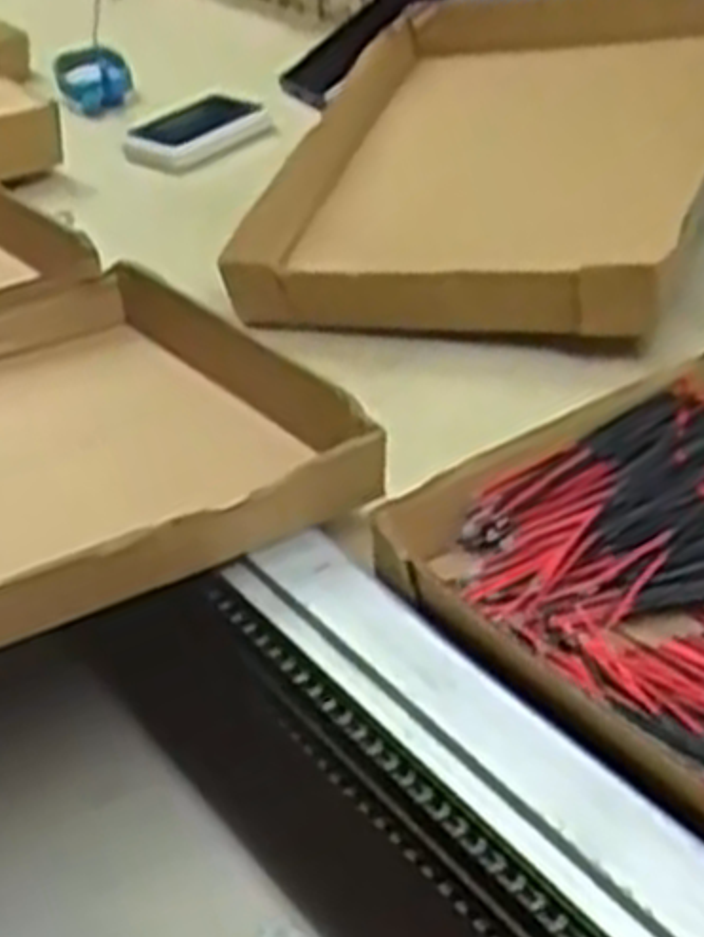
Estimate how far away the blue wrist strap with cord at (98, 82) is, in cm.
112.6
